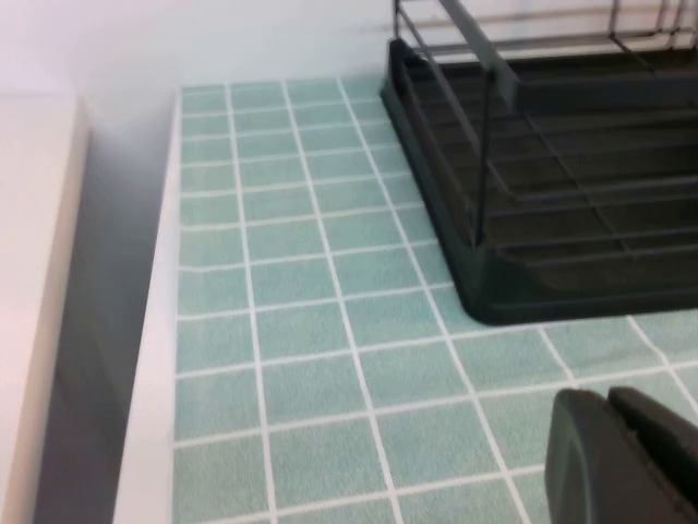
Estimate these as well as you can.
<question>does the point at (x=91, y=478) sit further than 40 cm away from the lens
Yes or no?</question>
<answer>Yes</answer>
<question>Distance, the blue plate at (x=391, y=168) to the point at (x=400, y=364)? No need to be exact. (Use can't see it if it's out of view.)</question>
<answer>can't see it</answer>
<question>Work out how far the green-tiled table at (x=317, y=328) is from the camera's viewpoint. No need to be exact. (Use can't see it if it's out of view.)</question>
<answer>34 cm</answer>
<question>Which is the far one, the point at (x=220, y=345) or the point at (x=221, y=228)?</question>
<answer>The point at (x=221, y=228)</answer>
